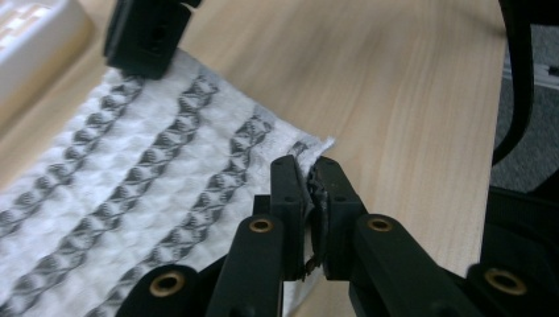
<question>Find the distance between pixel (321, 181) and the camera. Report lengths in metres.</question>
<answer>about 0.090 metres</answer>
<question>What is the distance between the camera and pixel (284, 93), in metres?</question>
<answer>about 0.160 metres</answer>
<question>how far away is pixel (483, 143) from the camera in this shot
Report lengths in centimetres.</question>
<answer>about 13.6 centimetres</answer>
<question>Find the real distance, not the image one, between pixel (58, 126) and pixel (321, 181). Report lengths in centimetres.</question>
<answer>about 15.9 centimetres</answer>
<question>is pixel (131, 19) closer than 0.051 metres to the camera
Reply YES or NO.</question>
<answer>NO</answer>
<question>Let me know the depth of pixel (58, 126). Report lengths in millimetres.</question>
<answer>about 162 millimetres</answer>
